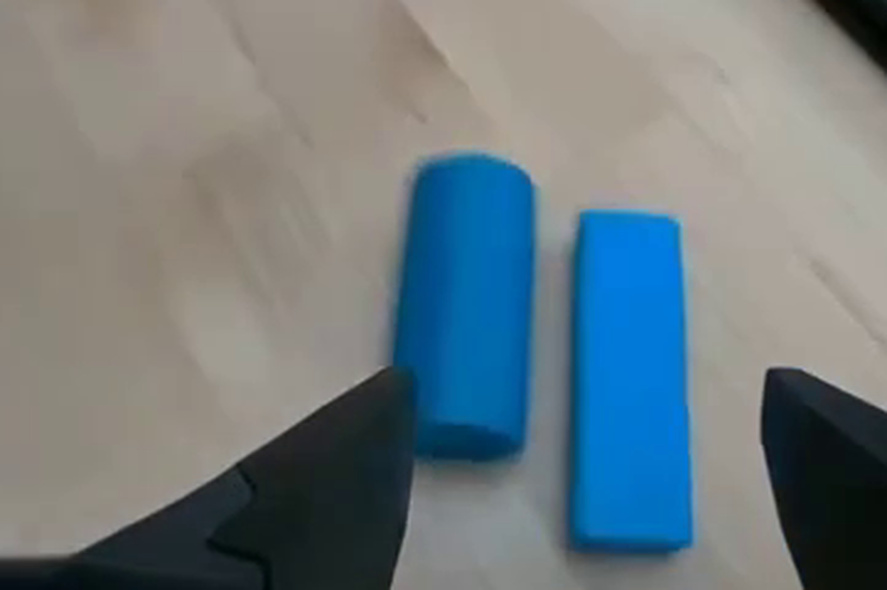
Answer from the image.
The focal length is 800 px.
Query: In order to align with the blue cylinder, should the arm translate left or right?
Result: left
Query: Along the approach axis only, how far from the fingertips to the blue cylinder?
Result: 4.8 cm
